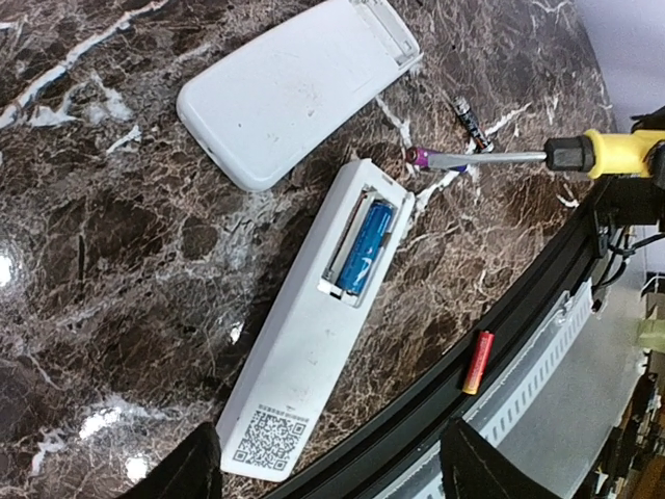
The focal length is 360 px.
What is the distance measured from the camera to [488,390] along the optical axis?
23.3 centimetres

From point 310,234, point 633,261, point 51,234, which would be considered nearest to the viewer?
point 51,234

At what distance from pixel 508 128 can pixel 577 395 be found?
32.8 cm

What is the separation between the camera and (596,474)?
16.57 inches

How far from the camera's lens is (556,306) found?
27.9 centimetres

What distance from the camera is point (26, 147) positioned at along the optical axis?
4.02 inches

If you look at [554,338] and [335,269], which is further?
[554,338]

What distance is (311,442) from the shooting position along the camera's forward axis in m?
0.166

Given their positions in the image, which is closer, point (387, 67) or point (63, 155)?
point (63, 155)

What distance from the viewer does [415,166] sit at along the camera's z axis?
19.1cm

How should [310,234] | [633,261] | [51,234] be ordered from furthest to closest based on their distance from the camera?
[633,261], [310,234], [51,234]

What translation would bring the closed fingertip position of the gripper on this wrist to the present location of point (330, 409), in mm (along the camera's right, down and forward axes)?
(1, 27, 79)

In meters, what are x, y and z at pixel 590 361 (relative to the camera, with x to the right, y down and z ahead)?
(0.333, 0.137, 0.343)

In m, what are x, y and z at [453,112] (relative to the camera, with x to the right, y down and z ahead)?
(0.083, -0.089, 0.207)

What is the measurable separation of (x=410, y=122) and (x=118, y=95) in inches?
5.93

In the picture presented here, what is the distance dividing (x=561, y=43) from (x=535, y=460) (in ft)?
1.555

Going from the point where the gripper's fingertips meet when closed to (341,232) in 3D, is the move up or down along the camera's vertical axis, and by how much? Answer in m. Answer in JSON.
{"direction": "up", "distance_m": 0.062}

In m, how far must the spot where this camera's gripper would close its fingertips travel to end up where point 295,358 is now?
0.048

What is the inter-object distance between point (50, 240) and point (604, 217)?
1.587ft

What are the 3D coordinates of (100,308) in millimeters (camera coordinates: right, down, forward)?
(-88, 22, 120)

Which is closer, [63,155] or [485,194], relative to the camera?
[63,155]

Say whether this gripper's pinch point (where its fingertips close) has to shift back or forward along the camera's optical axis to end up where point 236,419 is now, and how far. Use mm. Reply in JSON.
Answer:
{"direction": "forward", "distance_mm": 35}

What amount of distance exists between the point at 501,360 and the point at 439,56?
0.727 ft

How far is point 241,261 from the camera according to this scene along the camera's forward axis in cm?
14.8

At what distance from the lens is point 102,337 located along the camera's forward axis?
0.395 ft

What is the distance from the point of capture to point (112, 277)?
12.3 centimetres

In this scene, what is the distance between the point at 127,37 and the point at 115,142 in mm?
48
